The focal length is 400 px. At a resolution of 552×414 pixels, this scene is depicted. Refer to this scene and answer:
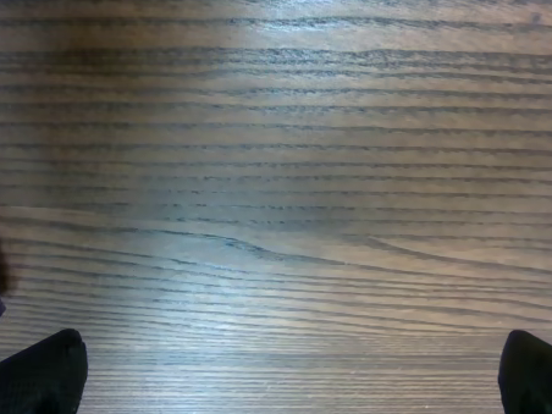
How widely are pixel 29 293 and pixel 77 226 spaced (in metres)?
0.040

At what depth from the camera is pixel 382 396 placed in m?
0.234

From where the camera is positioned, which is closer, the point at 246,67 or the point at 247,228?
the point at 246,67

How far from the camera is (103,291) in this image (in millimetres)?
176

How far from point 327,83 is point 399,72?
2.8 centimetres

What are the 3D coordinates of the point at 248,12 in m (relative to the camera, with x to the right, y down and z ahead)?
(-0.009, -0.066, 0.135)

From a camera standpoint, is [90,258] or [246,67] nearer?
[246,67]

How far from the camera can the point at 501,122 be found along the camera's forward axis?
0.166 metres

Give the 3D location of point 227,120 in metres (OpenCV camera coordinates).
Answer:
(-0.018, -0.033, 0.150)

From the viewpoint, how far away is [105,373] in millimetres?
196

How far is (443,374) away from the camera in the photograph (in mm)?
233

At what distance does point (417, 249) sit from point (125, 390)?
0.536 ft

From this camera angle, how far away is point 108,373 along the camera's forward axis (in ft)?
0.644

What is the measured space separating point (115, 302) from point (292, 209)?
9.0 centimetres

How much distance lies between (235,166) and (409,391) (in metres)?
0.178

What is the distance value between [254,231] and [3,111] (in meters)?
0.101

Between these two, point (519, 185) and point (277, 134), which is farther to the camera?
point (519, 185)

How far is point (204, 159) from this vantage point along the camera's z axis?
15.6cm

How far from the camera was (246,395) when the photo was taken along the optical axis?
0.217 metres

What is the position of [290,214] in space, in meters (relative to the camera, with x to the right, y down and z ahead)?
(0.006, 0.003, 0.171)

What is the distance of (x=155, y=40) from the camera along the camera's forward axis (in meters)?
0.135
